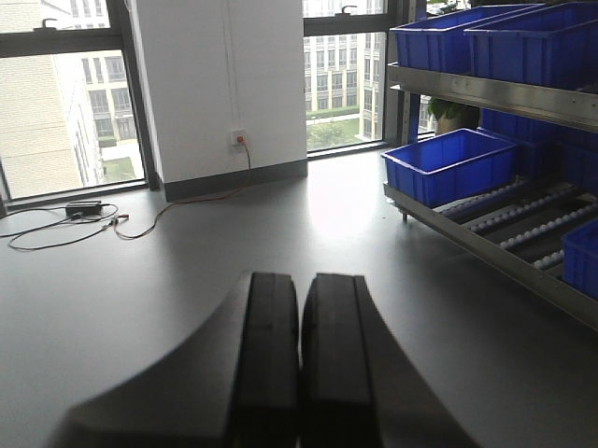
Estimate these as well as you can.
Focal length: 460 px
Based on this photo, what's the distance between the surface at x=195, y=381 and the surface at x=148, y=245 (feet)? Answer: 7.7 feet
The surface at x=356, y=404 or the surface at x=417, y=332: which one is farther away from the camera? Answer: The surface at x=417, y=332
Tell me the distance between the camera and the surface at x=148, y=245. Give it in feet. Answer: 7.6 feet
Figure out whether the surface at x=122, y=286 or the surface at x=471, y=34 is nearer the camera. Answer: The surface at x=471, y=34
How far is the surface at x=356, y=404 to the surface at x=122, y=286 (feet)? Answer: 6.8 feet
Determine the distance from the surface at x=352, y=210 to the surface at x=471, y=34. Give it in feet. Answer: 3.9 feet
